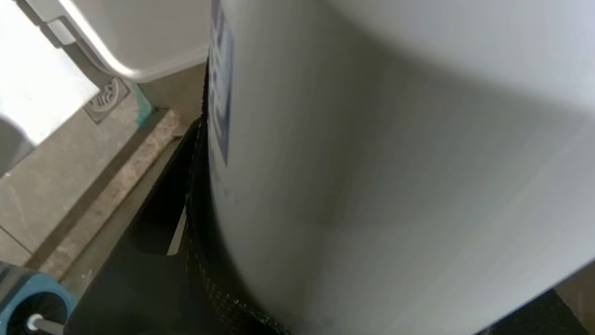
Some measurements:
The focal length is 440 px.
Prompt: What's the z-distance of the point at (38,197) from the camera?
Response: roughly 72 centimeters

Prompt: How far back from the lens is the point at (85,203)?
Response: roughly 75 centimeters

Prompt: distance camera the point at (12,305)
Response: roughly 56 centimeters

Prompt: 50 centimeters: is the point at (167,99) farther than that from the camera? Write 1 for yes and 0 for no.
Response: 1

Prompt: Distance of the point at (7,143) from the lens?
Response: roughly 30 centimeters

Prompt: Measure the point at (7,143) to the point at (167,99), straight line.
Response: roughly 52 centimeters

